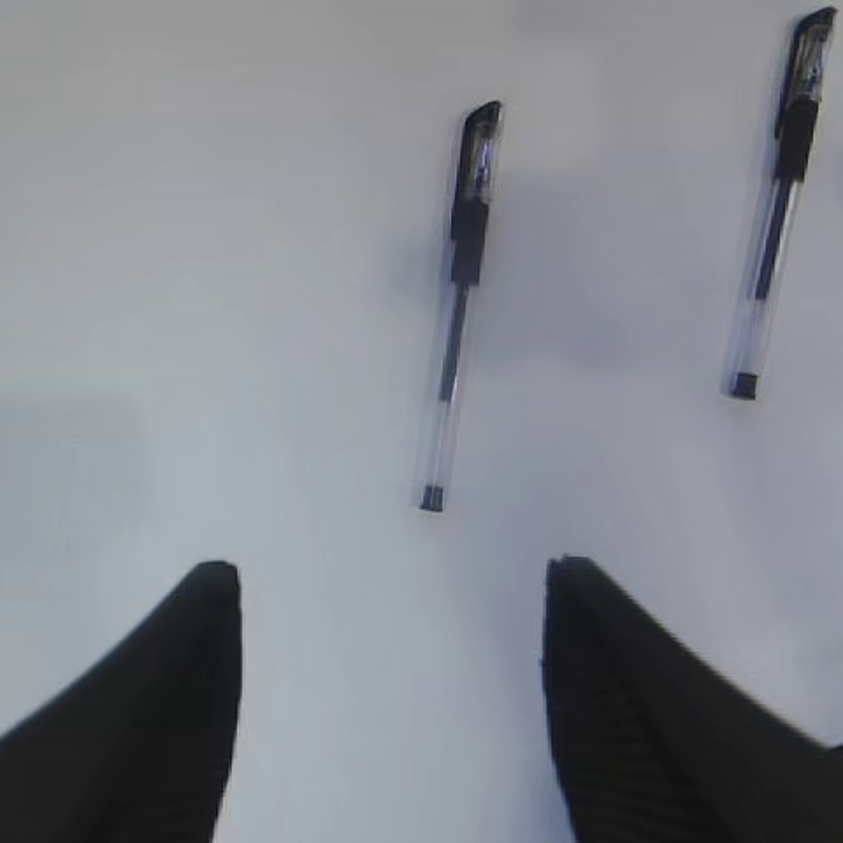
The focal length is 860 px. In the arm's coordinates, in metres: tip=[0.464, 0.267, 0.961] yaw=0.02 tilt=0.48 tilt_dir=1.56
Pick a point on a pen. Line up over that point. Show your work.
Pen: pixel (483, 123)
Where the gripper would land: (374, 540)
Offset right in the image ≈ 0.039 m
Offset up in the image ≈ 0.152 m
Image right, in the arm's axes = (cos(yaw), sin(yaw)) = (cos(0.02), sin(0.02)) = (1.000, 0.020)
Image up, in the arm's axes = (-sin(yaw), cos(yaw)) = (-0.020, 1.000)
Move = offset right × image right + offset up × image up = 0.039 × (1.000, 0.020) + 0.152 × (-0.020, 1.000) = (0.036, 0.153) m
Goal = tip + move = (0.464, 0.267) + (0.036, 0.153) = (0.500, 0.420) m
Distance to move = √(0.036² + 0.153²) = 0.157 m
Already lined up (within 0.02 m)? 0.157 ≥ 0.02, so no
